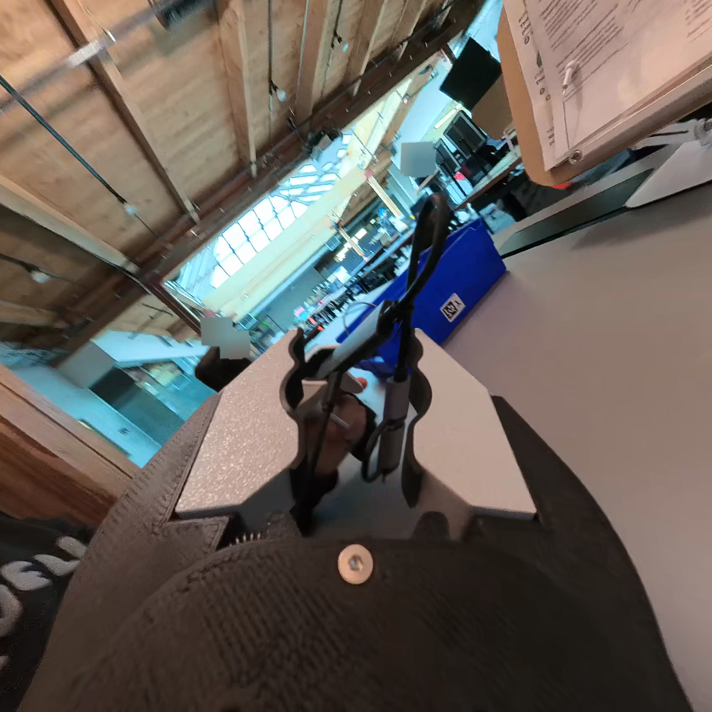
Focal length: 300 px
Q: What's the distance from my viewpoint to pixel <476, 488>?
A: I'd say 0.2 ft.
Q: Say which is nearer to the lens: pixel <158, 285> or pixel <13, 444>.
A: Pixel <13, 444>.
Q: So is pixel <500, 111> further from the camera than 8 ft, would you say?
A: nope
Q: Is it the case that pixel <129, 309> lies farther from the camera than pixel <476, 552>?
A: yep
